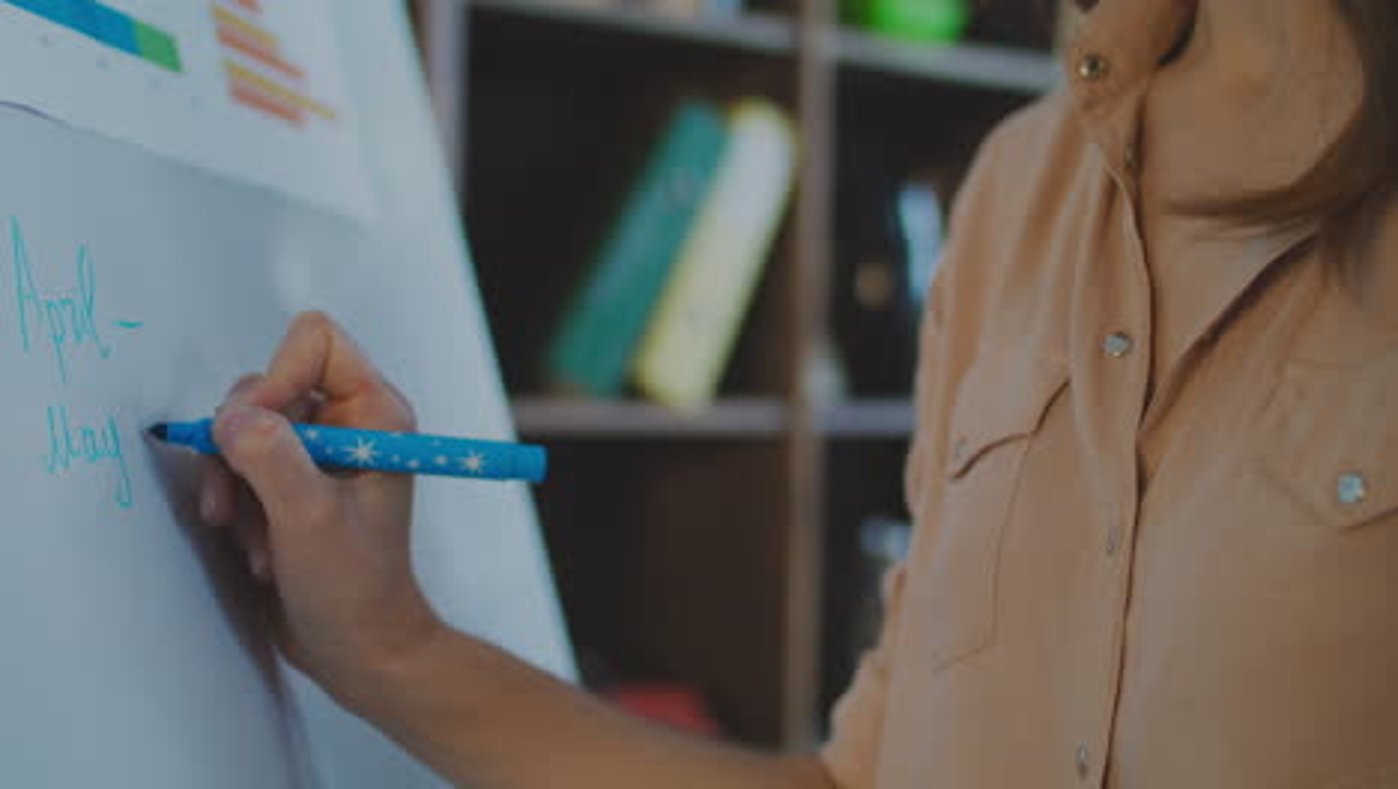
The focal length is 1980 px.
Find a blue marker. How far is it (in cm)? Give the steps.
Pixel: (386, 452)
Opposite edges: (150, 431), (548, 464)
Span in pixels = √((548 − 150)² + (464 − 431)²) = 399 px
Actual span ≈ 13.5 cm
Distance = focal length × actual span / span in pixels = 1980 × 13.5 / 399 = 67.0 cm
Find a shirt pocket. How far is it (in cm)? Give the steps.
Pixel: (981, 494)
Opposite edges: (936, 670), (1017, 348)
Span in pixels = √((1017 − 936)² + (670 − 348)²) = 332 px
Actual span ≈ 12.5 cm
Distance = focal length × actual span / span in pixels = 1980 × 12.5 / 332 = 74.5 cm
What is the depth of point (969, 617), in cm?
73.7
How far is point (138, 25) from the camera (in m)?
0.678
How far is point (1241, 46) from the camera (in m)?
0.699
